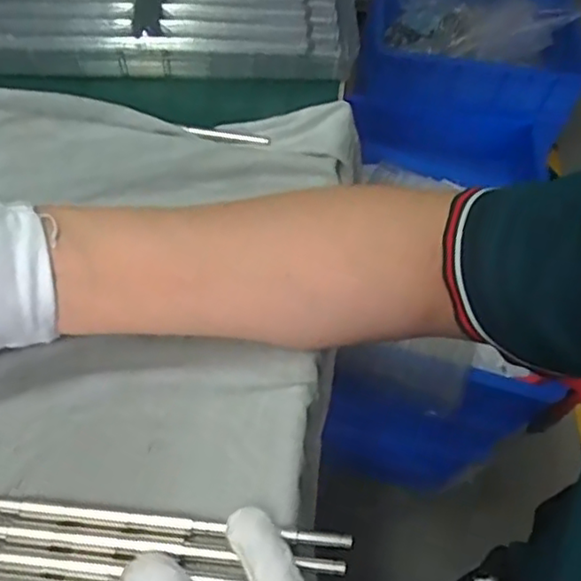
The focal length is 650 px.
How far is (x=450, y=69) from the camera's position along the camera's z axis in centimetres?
117.4

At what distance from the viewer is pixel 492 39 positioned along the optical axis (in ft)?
4.168

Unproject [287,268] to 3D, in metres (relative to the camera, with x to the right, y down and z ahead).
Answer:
(-0.001, -0.010, 0.301)

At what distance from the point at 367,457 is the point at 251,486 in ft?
2.225

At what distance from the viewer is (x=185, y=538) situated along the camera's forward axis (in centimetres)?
28.6

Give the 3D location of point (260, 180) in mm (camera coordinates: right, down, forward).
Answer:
(-18, -66, 382)

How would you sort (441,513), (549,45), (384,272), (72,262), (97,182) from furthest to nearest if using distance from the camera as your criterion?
(549,45) > (441,513) > (97,182) > (384,272) > (72,262)

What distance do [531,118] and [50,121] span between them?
3.719 feet

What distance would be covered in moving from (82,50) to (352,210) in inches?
8.71

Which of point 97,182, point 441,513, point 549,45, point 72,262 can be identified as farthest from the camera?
point 549,45

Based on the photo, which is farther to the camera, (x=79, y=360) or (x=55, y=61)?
(x=55, y=61)

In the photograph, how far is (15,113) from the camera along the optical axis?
386mm

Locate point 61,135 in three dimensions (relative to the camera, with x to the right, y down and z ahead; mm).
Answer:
(-136, -92, 382)

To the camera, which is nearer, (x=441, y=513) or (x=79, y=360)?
(x=79, y=360)

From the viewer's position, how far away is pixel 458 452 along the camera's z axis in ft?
2.914

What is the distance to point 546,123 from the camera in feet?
4.266

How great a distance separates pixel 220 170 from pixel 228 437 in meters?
0.154

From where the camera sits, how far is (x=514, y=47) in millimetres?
1275

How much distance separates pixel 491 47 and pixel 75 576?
1275 mm

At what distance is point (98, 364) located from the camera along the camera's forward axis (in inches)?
12.69

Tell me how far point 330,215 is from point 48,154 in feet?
0.586

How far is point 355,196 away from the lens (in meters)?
0.328

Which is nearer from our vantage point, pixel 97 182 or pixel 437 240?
pixel 437 240
